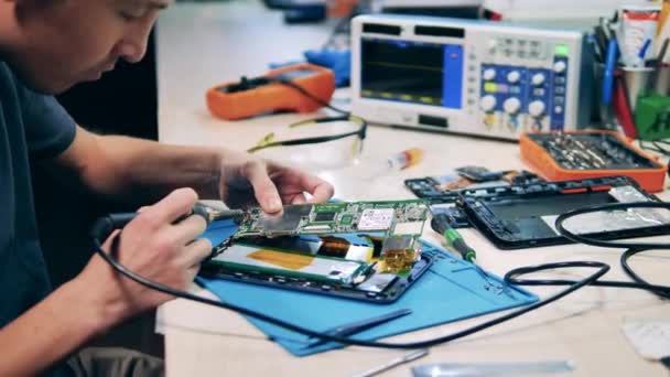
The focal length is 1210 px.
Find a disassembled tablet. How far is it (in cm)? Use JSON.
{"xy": [316, 267], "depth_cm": 117.1}
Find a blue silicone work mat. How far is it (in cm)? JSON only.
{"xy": [323, 311], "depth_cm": 111.1}
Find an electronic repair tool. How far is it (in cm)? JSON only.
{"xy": [468, 76], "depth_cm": 166.2}
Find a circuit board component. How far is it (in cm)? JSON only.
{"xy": [337, 219], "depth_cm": 121.8}
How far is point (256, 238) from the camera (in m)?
1.24
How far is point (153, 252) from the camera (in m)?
1.14
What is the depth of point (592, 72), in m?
1.64
